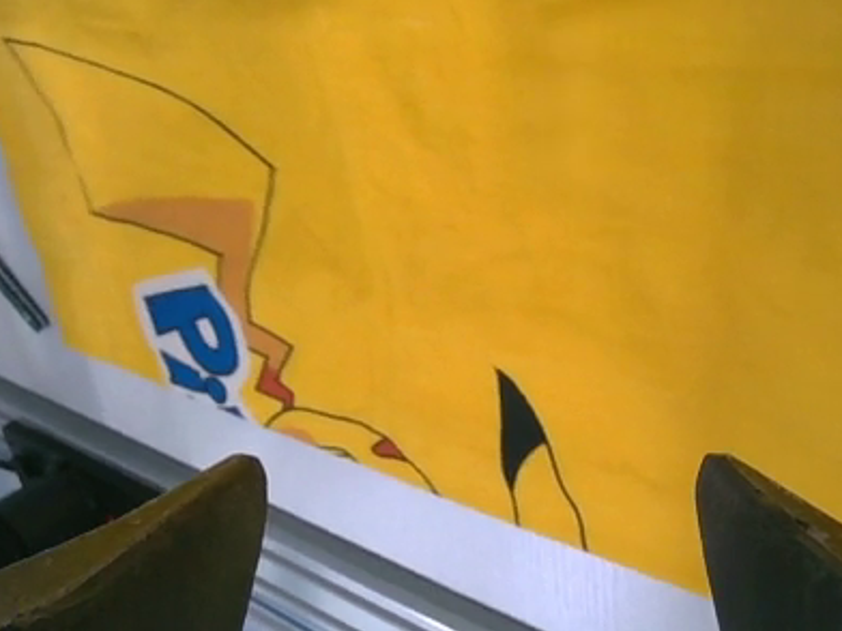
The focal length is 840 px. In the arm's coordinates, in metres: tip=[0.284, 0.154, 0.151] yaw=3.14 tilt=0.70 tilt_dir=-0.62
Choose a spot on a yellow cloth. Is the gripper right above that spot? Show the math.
Yellow cloth: at (651, 151)
Where the gripper would land: (739, 244)
Error right in the image: about -0.030 m
Error up in the image: about 0.024 m
Image right, in the arm's axes = (cos(yaw), sin(yaw)) = (cos(3.14), sin(3.14)) = (-1.000, 0.002)
Image up, in the arm's axes = (-sin(yaw), cos(yaw)) = (-0.002, -1.000)
Move = error right * image right + error up * image up = -0.030 * (-1.000, 0.002) + 0.024 * (-0.002, -1.000) = (0.030, -0.024) m
New position = tip + move = (0.284, 0.154) + (0.030, -0.024) = (0.314, 0.130) m
Distance to move = sqrt(0.030^2 + (-0.024)^2) = 0.038 m
Lined up (within 0.02 m)? 0.038 >= 0.02, so no
